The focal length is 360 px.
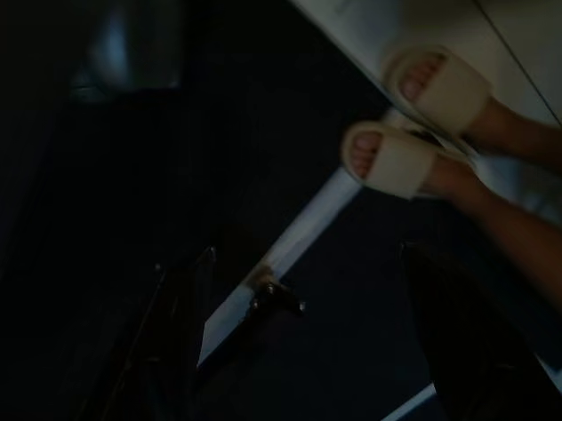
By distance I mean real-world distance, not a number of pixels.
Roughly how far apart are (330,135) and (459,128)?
216 mm

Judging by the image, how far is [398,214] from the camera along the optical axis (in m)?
0.669

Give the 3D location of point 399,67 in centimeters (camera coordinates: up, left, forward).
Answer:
(24.0, -19.8, 59.0)

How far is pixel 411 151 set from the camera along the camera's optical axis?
57.9 cm

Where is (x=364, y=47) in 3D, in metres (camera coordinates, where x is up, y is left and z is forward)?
(0.275, -0.140, 0.594)

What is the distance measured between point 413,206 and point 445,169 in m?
0.113

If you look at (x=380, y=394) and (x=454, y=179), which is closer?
(x=454, y=179)

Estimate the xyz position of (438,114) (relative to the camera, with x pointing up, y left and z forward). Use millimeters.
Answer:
(161, -262, 589)

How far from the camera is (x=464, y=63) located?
0.570 meters

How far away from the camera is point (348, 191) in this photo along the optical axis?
0.648 metres

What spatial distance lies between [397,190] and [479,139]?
16.1cm

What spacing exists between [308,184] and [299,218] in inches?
2.57

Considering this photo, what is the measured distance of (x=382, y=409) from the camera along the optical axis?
0.863m

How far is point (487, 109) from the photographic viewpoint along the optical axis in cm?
57.8

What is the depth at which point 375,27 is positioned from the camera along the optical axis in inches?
23.19

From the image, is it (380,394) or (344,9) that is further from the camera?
(380,394)

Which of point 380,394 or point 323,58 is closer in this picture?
point 323,58

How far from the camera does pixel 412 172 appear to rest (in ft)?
1.925

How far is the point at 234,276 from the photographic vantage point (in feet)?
2.361

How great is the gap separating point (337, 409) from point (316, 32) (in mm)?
822

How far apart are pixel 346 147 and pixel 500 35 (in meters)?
0.332
